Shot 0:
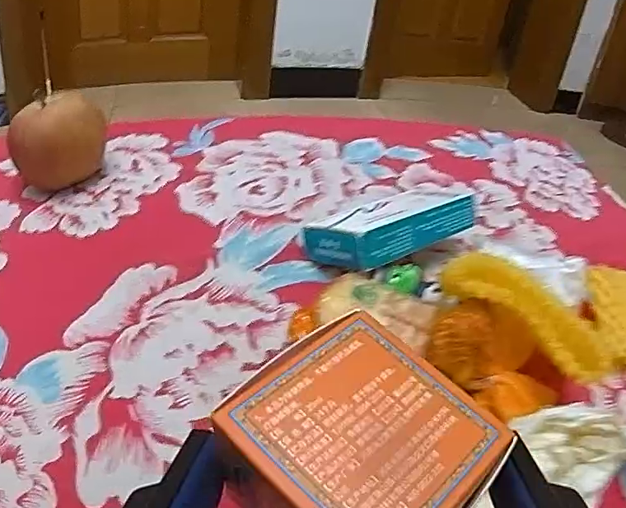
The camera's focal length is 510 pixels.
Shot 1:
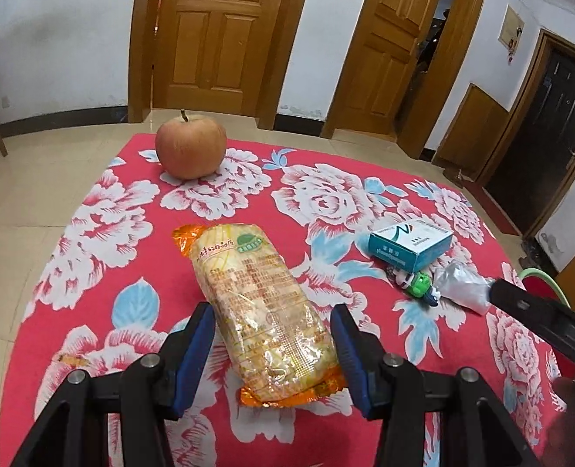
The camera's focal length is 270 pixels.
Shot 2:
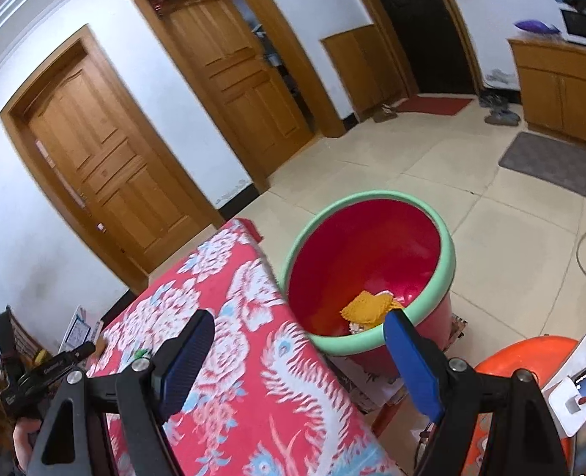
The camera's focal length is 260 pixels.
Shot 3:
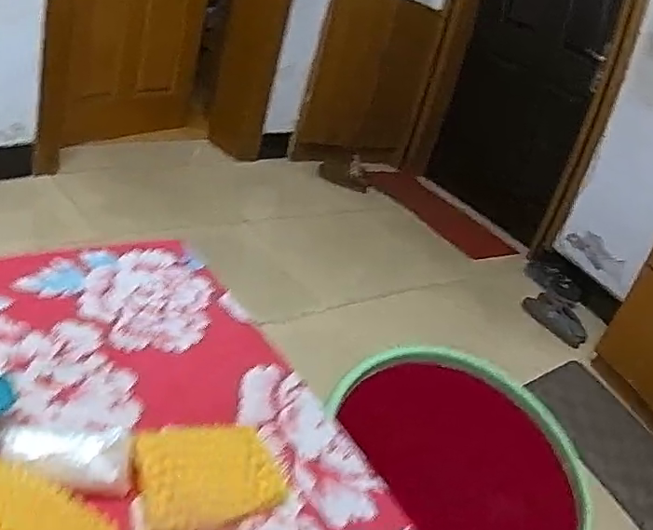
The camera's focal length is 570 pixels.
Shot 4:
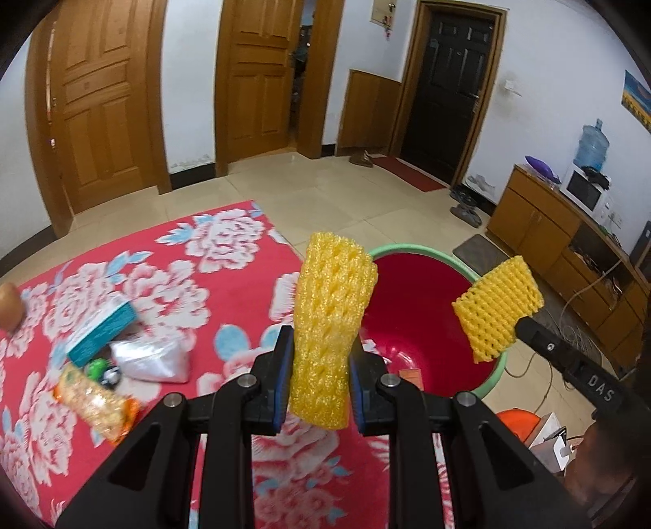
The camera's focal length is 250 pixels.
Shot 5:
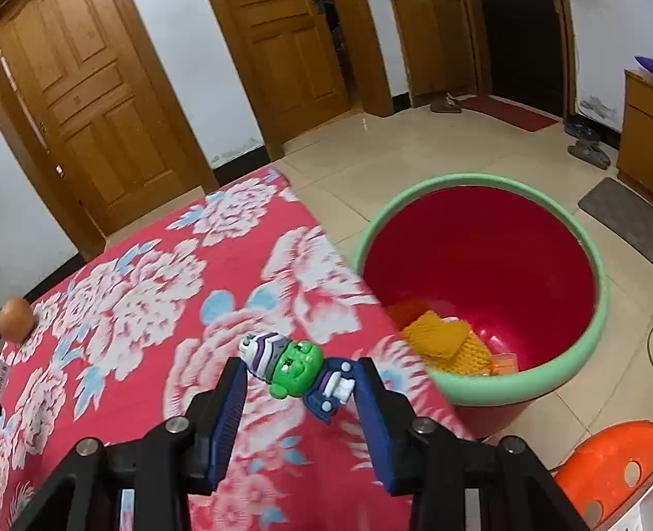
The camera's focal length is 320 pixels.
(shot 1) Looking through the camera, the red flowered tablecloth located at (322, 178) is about 31.1cm away.
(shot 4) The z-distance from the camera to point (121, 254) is 26.7cm.
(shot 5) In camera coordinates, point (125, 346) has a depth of 24.3cm.
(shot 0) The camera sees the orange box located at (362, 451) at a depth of 8.9cm.
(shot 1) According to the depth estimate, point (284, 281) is 11.9cm from the camera.
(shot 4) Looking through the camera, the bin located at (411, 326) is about 46.1cm away.
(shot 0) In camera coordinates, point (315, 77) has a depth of 184.9cm.
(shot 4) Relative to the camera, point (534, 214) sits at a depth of 114.5cm.
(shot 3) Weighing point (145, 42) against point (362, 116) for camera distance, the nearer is point (145, 42).
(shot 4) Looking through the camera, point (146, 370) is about 15.5cm away.
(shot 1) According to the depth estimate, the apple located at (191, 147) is 21.7cm from the camera.
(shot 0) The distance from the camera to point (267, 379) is 9.9cm.
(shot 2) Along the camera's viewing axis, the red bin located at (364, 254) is 45.4cm out.
